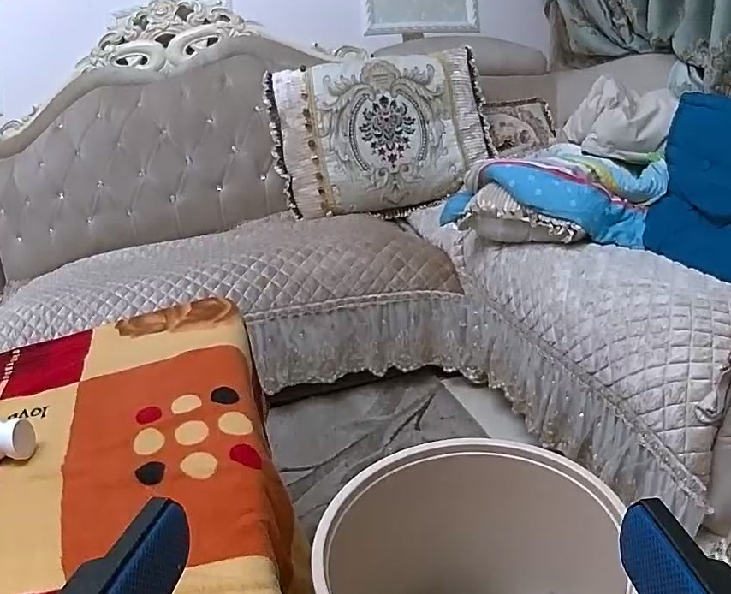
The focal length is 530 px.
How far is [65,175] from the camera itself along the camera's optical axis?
62.81 inches

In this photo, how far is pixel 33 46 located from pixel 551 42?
2.179 metres

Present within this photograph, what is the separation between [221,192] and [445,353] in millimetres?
921

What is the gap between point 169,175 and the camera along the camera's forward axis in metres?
1.656

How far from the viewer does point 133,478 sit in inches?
15.21

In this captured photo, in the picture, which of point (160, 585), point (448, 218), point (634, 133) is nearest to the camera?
point (160, 585)

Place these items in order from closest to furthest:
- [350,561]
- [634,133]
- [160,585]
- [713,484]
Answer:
[160,585], [350,561], [713,484], [634,133]

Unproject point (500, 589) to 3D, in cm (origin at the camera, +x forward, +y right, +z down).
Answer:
(53.2, 15.5, 33.7)

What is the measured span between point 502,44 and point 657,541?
7.200ft

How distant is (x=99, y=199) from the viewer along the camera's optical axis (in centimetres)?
162.8

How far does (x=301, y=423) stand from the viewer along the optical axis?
128.8 cm

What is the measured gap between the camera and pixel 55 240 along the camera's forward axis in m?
1.638

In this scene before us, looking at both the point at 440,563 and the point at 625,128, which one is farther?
the point at 625,128

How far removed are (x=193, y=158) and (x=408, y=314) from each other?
0.915 m

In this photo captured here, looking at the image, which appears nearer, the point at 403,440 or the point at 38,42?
the point at 403,440

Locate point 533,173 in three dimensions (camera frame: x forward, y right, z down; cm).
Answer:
(113.0, 37.3, -28.5)

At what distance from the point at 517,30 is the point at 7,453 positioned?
2340 mm

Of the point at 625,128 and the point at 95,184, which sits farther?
the point at 95,184

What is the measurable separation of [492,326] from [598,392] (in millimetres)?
437

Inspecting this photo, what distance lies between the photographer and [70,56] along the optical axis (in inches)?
66.14

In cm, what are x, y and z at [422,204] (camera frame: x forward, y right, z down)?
(174.1, 18.7, -31.1)

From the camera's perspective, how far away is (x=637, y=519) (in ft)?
0.308

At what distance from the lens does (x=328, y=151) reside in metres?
1.614
